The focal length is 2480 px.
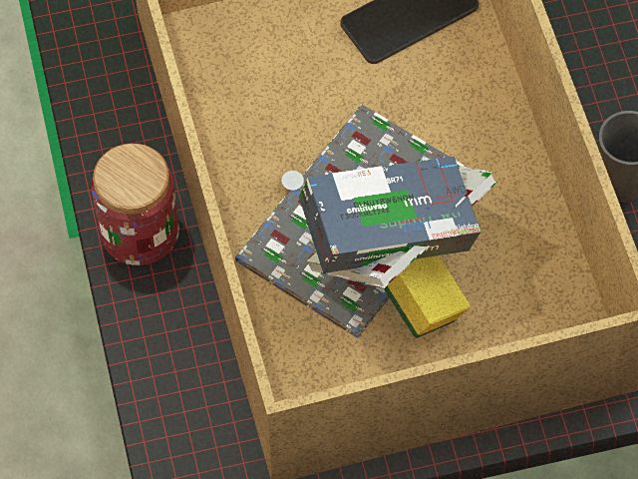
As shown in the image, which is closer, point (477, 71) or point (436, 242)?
point (436, 242)

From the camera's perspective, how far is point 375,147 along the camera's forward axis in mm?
2715

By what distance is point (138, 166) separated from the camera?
258.0 cm

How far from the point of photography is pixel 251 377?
2470 mm

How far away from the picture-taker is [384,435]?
2.509 metres

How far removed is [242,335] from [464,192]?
0.289 metres

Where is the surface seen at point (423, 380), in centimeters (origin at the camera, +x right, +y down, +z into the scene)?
(10.1, 13.7, 242.0)

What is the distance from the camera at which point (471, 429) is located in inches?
100.61

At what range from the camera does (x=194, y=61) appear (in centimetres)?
278.5

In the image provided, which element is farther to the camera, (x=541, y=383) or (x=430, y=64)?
(x=430, y=64)

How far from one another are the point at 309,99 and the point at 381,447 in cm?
43.8

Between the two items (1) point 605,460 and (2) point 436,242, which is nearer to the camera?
(2) point 436,242

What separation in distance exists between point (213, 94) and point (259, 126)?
0.066 metres

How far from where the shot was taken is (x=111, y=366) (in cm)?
260.7

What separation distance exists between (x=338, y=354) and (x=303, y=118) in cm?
29.3

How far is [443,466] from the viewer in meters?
2.547

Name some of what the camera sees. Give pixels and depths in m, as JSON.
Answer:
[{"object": "box", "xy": [388, 213], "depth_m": 2.530}, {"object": "jar", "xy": [135, 204], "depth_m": 2.558}]

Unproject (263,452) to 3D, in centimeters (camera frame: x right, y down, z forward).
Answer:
(-5.7, 21.9, 255.4)
